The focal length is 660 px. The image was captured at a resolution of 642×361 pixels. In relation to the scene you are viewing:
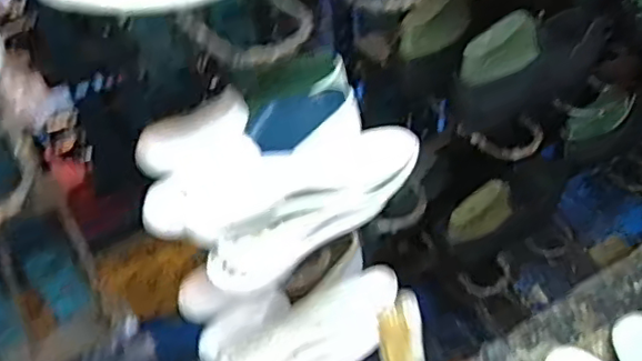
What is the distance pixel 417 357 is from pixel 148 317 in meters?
0.57

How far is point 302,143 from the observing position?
69.1 cm

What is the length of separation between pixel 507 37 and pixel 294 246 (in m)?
0.32

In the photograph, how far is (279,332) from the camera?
2.708ft

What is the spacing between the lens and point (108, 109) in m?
1.47

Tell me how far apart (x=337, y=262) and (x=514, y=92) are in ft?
1.09

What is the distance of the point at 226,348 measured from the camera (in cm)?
78.5

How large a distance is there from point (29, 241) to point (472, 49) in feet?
1.91

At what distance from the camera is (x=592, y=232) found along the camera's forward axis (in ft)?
5.30

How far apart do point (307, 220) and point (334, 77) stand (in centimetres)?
20.1

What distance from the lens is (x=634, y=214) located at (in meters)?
1.58

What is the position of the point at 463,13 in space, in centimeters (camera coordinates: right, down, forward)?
(17.5, -20.3, 79.2)

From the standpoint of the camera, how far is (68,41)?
135.5 centimetres

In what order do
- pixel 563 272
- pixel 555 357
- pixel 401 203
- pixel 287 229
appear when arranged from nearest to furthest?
pixel 287 229 → pixel 401 203 → pixel 555 357 → pixel 563 272

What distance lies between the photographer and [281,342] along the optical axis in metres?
0.81

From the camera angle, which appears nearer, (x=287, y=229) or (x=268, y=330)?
(x=287, y=229)

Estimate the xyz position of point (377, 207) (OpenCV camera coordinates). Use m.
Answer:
(0.058, 0.027, 0.663)

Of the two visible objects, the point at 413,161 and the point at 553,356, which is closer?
the point at 413,161

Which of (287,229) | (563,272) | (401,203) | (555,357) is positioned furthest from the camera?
(563,272)

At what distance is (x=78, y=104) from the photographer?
1.41m

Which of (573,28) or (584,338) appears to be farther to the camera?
(584,338)

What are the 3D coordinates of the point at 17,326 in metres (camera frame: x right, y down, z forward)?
(-0.366, 0.177, 0.863)

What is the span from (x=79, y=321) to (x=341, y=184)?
458mm
